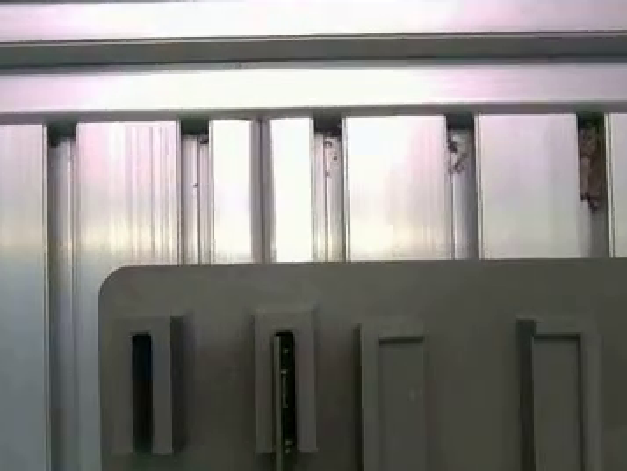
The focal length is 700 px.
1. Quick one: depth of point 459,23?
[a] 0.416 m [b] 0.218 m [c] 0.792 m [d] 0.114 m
b
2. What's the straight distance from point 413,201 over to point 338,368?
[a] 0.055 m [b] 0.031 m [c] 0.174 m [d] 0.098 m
a
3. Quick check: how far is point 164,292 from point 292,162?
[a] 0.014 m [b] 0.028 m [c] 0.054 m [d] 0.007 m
c
